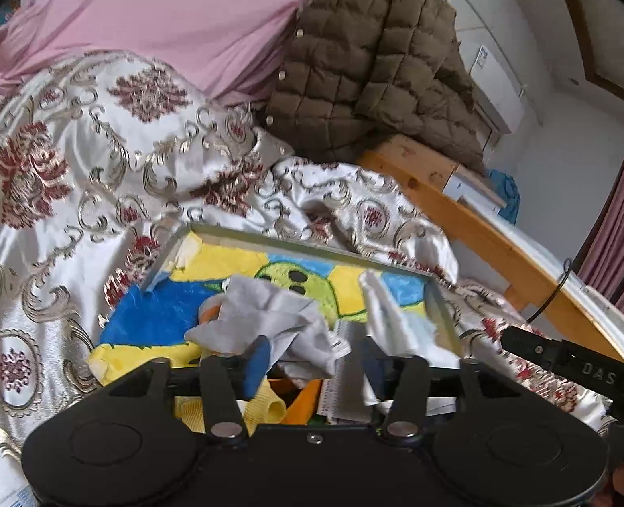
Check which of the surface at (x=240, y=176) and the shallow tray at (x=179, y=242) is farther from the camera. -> surface at (x=240, y=176)
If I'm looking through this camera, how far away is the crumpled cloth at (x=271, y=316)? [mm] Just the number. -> 215
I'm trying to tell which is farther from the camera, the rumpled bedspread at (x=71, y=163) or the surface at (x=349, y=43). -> surface at (x=349, y=43)
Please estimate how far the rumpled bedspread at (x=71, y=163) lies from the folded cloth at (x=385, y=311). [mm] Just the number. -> 476
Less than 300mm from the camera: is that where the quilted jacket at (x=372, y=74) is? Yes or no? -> No.
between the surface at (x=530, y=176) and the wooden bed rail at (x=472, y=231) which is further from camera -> surface at (x=530, y=176)
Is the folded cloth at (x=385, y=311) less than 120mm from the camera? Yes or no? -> No.
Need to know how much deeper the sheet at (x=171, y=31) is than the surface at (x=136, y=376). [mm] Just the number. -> 555
